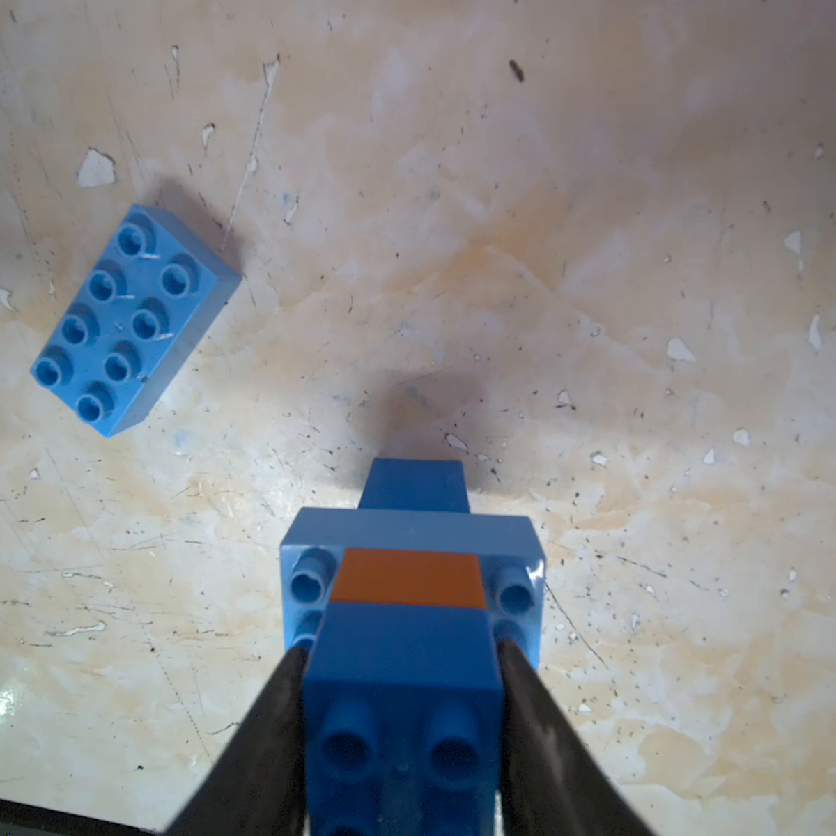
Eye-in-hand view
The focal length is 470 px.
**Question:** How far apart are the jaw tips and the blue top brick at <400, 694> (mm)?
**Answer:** 22 millimetres

